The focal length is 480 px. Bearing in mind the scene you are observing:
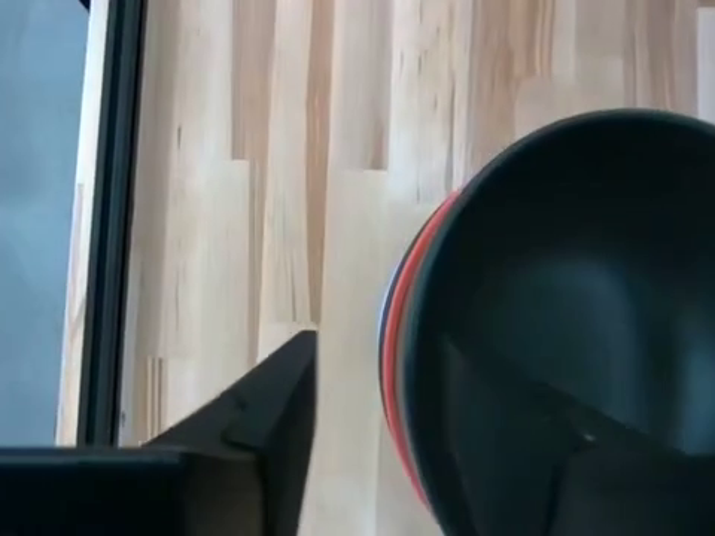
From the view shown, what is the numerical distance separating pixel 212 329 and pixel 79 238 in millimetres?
116

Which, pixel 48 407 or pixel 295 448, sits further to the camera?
pixel 48 407

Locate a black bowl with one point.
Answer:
[608, 268]

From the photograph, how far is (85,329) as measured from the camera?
1.081 feet

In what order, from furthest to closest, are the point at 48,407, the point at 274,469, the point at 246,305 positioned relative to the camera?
the point at 48,407, the point at 246,305, the point at 274,469

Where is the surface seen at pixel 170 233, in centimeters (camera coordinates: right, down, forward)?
(-13.7, -2.5, 34.8)

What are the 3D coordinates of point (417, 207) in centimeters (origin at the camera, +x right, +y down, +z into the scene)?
(4.3, -4.3, 35.0)

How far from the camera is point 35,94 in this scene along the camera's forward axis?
124.8 centimetres

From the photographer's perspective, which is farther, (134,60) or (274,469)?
(134,60)

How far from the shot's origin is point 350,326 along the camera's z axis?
0.343 m

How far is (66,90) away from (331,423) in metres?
1.315

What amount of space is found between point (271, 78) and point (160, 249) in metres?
0.151

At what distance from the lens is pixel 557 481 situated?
0.201 ft

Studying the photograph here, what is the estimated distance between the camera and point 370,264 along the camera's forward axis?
1.138 ft

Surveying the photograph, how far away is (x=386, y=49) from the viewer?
1.180 feet

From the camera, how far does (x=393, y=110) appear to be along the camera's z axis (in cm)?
35.6

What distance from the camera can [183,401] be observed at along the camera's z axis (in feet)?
1.110

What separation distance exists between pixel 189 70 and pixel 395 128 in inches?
6.30
